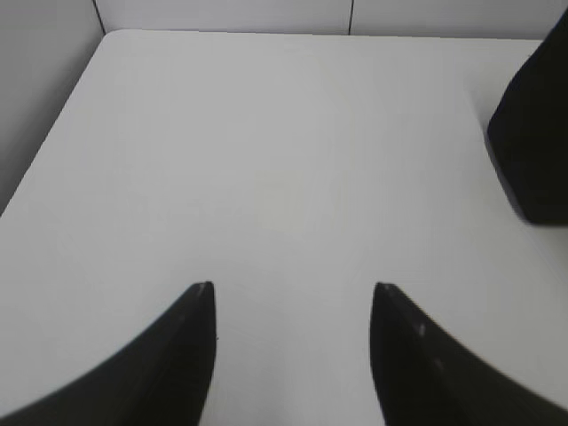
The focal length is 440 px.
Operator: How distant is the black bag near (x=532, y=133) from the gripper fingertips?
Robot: approx. 38.1 centimetres
